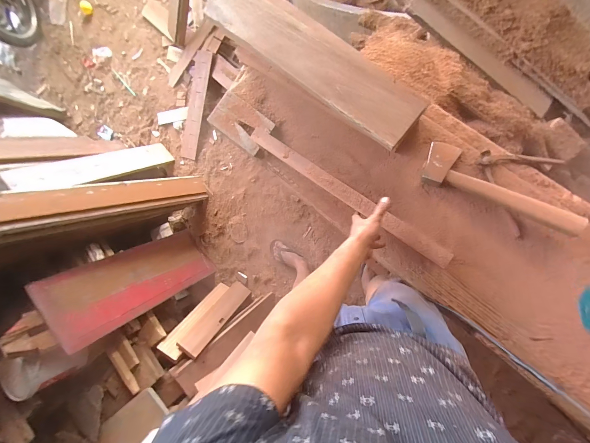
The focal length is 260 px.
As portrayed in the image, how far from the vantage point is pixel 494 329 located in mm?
647

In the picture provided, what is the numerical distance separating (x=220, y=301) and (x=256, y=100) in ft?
3.502

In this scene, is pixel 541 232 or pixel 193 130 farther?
pixel 193 130

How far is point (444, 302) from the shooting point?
0.678 meters

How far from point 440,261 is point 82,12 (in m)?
2.390

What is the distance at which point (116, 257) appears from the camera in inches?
51.20

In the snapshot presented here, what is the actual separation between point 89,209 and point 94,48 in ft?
3.902

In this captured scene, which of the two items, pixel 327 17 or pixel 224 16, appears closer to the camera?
pixel 224 16

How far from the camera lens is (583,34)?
0.695m

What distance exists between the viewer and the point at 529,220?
2.032 feet

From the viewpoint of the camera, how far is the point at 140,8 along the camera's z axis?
159.4 centimetres

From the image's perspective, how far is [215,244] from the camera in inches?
60.06

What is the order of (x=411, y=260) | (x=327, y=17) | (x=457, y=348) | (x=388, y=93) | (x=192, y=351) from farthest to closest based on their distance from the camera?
(x=192, y=351) > (x=327, y=17) > (x=411, y=260) > (x=388, y=93) > (x=457, y=348)

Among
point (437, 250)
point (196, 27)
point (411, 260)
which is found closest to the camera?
point (437, 250)

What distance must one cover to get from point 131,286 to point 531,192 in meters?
1.448

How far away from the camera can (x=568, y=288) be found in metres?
0.605

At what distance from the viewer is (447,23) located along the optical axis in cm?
75.3

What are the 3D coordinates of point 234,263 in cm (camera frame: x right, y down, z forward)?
(-35.9, 24.8, 153.3)

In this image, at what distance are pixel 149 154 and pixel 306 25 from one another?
3.957 feet

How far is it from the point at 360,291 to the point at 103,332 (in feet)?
3.765

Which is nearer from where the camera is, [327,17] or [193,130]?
[327,17]

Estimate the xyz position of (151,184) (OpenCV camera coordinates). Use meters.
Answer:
(-0.729, -0.191, 1.312)

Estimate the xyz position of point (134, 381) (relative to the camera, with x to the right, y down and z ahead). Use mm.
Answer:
(-711, 709, 1143)
